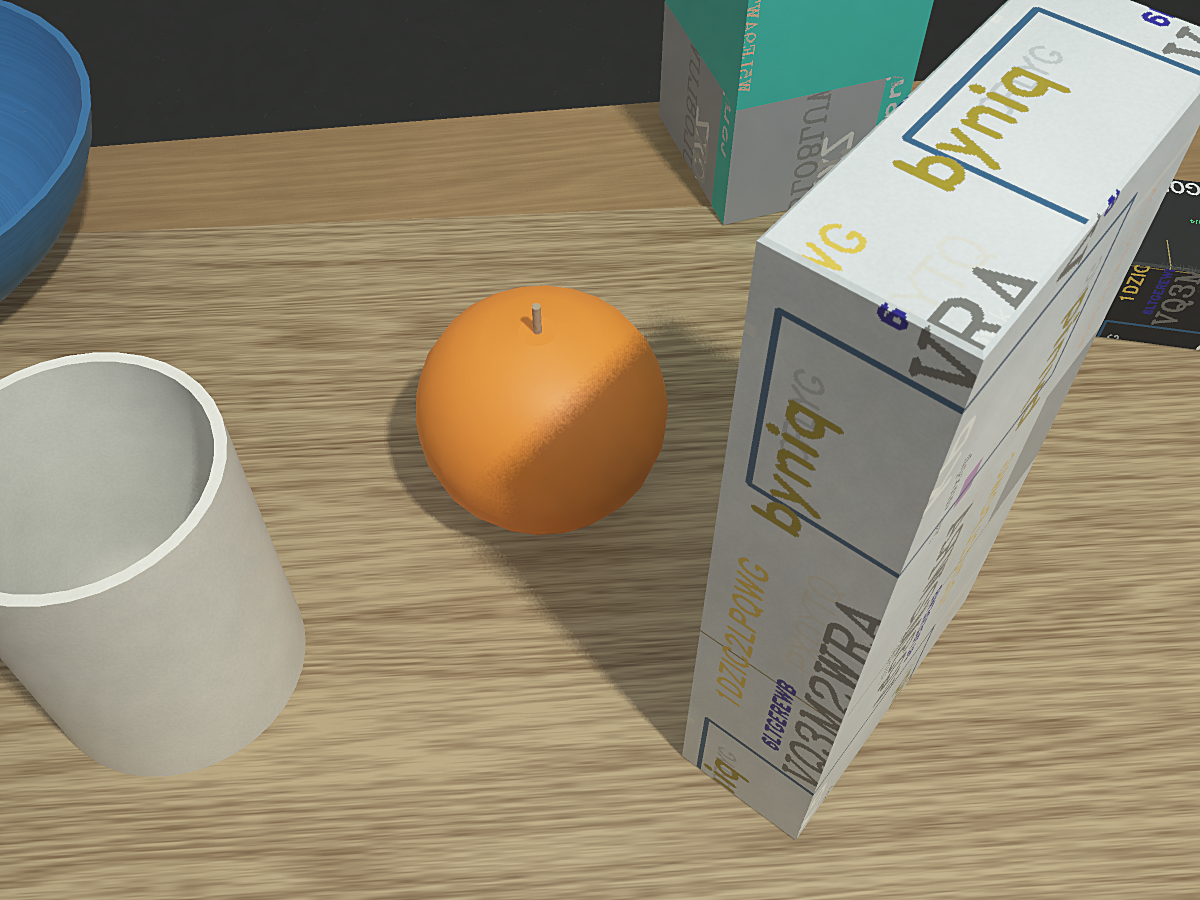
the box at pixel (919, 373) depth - 18 cm
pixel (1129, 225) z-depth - 22 cm
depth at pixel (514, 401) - 33 cm
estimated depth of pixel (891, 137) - 19 cm
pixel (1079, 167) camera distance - 19 cm
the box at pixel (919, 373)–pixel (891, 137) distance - 4 cm
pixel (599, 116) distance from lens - 51 cm
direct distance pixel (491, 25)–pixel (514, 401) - 182 cm
